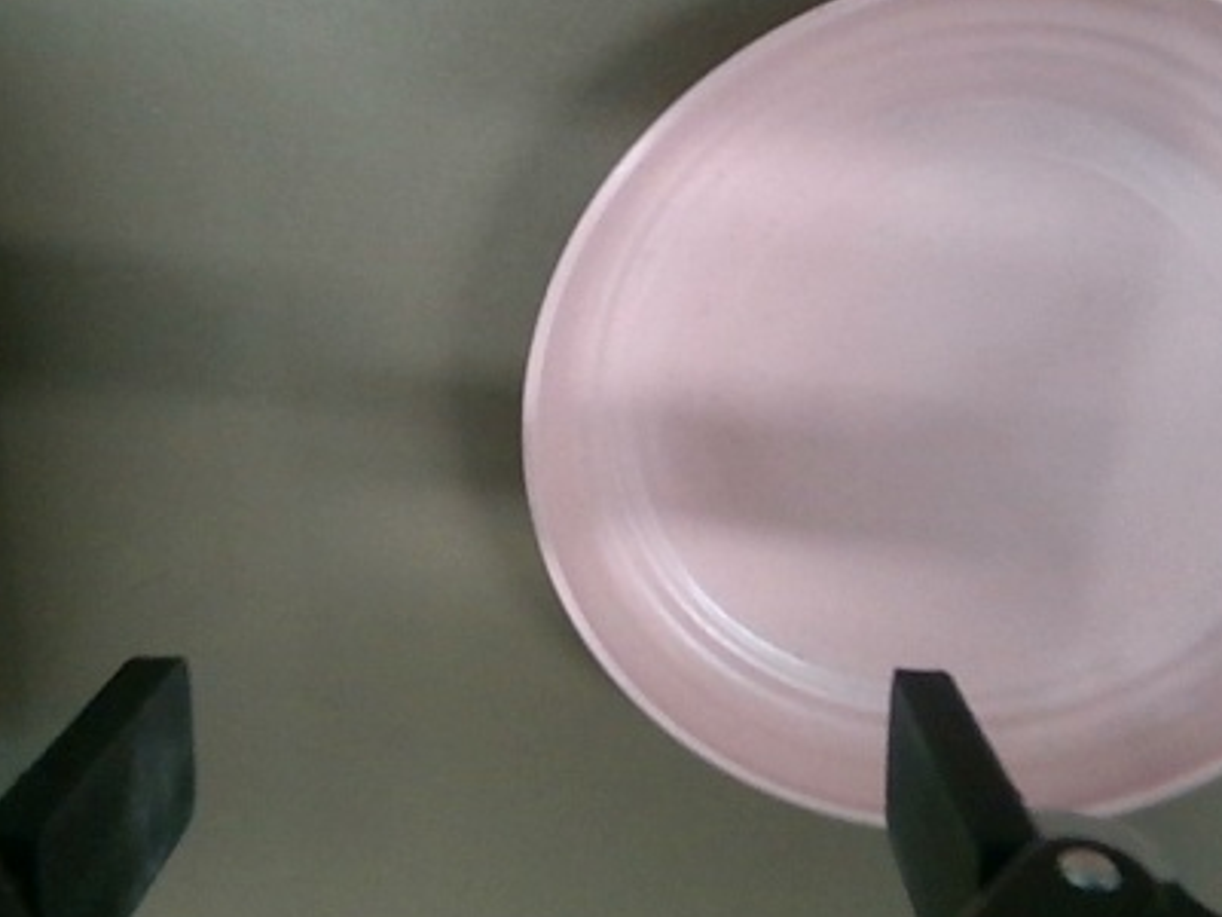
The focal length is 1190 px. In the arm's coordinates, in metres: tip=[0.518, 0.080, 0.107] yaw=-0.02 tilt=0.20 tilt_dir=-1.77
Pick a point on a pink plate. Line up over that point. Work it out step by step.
Pink plate: pixel (1024, 334)
Spot straight below the gripper: (587, 433)
Error right in the image ≈ 0.098 m
Error up in the image ≈ 0.019 m
Image right, in the arm's axes = (cos(yaw), sin(yaw)) = (cos(-0.02), sin(-0.02)) = (1.000, -0.020)
Image up, in the arm's axes = (-sin(yaw), cos(yaw)) = (0.020, 1.000)
Move = error right · image right + error up · image up = 0.098 · (1.000, -0.020) + 0.019 · (0.020, 1.000) = (0.098, 0.017) m
New position = tip + move = (0.518, 0.080) + (0.098, 0.017) = (0.616, 0.097) m
Length of the move = √(0.098² + 0.017²) = 0.099 m
Already lined up (within 0.02 m)? 0.099 ≥ 0.02, so no
